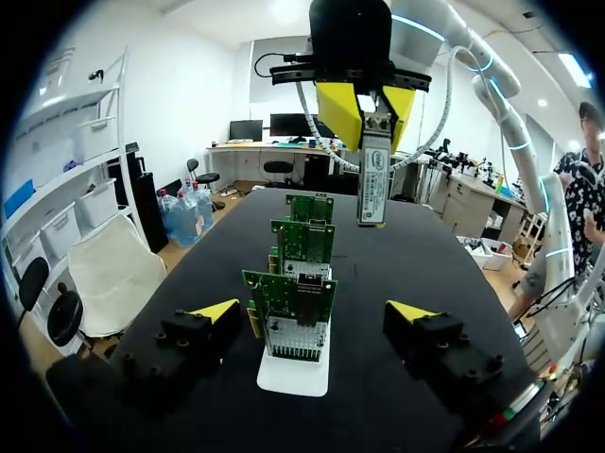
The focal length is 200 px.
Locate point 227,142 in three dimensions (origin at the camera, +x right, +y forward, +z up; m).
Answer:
(-1.364, 2.788, 1.440)

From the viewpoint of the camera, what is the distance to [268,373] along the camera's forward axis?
0.600 feet

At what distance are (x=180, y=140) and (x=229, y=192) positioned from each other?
3.719 feet

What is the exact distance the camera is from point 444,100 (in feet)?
6.621

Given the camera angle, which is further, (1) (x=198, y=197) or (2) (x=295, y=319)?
(1) (x=198, y=197)

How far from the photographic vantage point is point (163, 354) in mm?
45

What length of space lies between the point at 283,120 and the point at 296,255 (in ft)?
9.451

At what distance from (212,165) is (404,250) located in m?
2.927

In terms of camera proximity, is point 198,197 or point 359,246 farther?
point 198,197

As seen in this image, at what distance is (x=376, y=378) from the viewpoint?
0.183 metres

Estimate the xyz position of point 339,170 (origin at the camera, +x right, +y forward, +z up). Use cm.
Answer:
(37.2, 252.8, 80.0)

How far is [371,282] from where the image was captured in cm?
33.8

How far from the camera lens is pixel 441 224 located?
0.568 m

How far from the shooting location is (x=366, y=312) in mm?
278

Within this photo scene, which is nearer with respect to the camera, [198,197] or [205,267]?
[205,267]

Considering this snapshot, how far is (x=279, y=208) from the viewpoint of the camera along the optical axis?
23.22 inches

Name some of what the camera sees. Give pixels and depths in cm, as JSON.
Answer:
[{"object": "silvery metal optical module", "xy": [375, 184], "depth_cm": 9.0}]

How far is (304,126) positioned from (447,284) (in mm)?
2787
